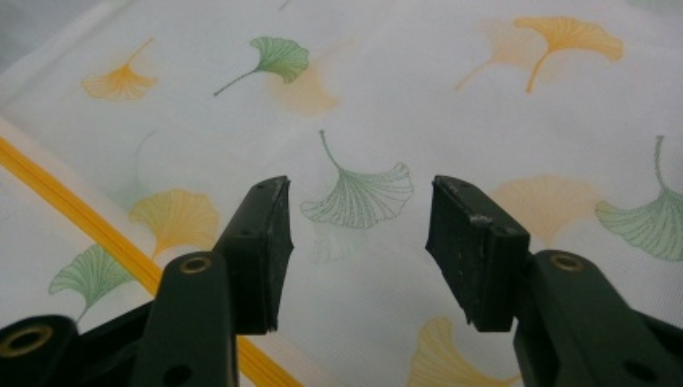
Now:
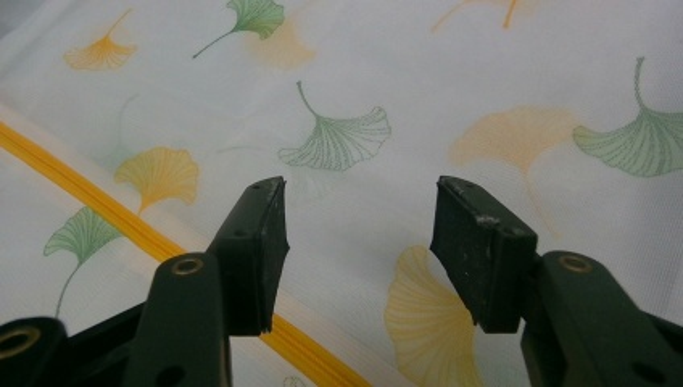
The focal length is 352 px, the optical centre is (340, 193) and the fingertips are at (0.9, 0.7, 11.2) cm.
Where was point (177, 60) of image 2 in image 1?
[198, 96]
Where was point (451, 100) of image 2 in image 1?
[475, 163]
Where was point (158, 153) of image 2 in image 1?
[176, 195]
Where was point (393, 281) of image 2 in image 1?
[416, 352]
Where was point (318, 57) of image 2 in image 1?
[341, 106]
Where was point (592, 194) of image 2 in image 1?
[615, 273]
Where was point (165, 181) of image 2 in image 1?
[181, 226]
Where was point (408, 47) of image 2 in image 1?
[432, 103]
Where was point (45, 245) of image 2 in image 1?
[51, 283]
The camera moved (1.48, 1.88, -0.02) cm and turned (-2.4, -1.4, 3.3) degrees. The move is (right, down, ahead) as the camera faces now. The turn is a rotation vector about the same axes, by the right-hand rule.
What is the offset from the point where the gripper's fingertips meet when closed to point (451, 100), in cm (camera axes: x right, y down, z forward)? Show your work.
In image 1: (475, 163)
Lens distortion: small
Without the rotation = (475, 163) rotated by (2.4, 1.4, -3.3) degrees = (483, 140)
Parallax in y = 140 - 100 = 40 px
Pixels from centre = 140 - 193 = -53 px
Depth = (focal length * move down - pixels from centre * move ahead) / parallax = (352 * 1.88 - (-53) * (-0.02)) / 40 = (661.76 - 1.06) / 40 = 660.7 / 40 = 16.5 cm
Right of the camera = (x - centre x) * depth / focal length = (451 - 340) * 16.5 / 352 = 5.2 cm
Down from the camera = (y - centre y) * depth / focal length = (100 - 193) * 16.5 / 352 = -4.4 cm
From the fingertips = (right, down, depth) - fingertips = (5.2, -4.4, 16.5) - (0.9, 0.7, 11.2) = (4.3, -5.1, 5.3) cm
Between the fingers? no
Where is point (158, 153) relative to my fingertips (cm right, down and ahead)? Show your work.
In image 1: (176, 195)
Lens distortion: small
Without the rotation = (176, 195) rotated by (2.4, 1.4, -3.3) degrees = (186, 189)
Parallax in y = 189 - 153 = 36 px
Pixels from centre = 189 - 193 = -4 px
Depth = (focal length * move down - pixels from centre * move ahead) / parallax = (352 * 1.88 - (-4) * (-0.02)) / 36 = (661.76 - 0.08) / 36 = 661.68 / 36 = 18.4 cm
Right of the camera = (x - centre x) * depth / focal length = (158 - 340) * 18.4 / 352 = -9.5 cm
Down from the camera = (y - centre y) * depth / focal length = (153 - 193) * 18.4 / 352 = -2.1 cm
From the fingertips = (right, down, depth) - fingertips = (-9.5, -2.1, 18.4) - (0.9, 0.7, 11.2) = (-10.4, -2.8, 7.2) cm
Between the fingers? no
